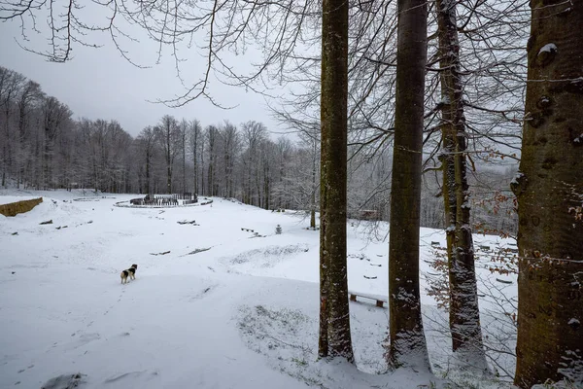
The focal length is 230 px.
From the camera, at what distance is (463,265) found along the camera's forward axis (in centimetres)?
412

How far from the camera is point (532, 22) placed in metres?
1.79

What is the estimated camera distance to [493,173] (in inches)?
172

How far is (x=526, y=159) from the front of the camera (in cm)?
180

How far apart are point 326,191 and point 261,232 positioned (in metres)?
15.7

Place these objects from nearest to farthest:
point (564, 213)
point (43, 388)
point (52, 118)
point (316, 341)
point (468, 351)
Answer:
point (564, 213) < point (43, 388) < point (468, 351) < point (316, 341) < point (52, 118)

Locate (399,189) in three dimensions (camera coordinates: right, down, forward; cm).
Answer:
(146, -7, 312)

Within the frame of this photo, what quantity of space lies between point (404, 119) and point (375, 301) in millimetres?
6765

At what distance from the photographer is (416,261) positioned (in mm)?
3119

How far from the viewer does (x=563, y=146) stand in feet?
5.19

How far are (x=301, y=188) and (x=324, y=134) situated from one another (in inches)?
682

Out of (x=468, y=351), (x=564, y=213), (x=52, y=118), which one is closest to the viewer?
(x=564, y=213)

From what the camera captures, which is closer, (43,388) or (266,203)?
(43,388)

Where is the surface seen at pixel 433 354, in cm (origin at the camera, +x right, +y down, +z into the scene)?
(287, 322, 466)

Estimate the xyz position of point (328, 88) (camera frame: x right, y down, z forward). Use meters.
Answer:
(0.47, -1.33, 2.92)

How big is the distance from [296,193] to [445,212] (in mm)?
16198

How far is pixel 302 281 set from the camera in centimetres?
899

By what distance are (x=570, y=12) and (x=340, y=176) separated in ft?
6.91

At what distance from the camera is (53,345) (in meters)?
3.32

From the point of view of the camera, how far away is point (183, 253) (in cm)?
1224

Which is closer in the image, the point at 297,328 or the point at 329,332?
the point at 329,332

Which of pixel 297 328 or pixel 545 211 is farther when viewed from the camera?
pixel 297 328

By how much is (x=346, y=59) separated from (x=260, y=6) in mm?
1911
